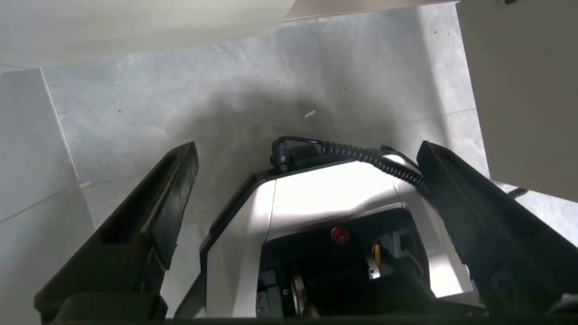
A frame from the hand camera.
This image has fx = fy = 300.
Input: what is distance of the point at (x=300, y=181) to the camera
In centimetres, please.
Output: 44.5
Input: Say the depth of the point at (x=23, y=70). In centimetres, please.
Output: 50.0
Input: depth from camera for the point at (x=450, y=253)
In centimetres, please.
Output: 52.7
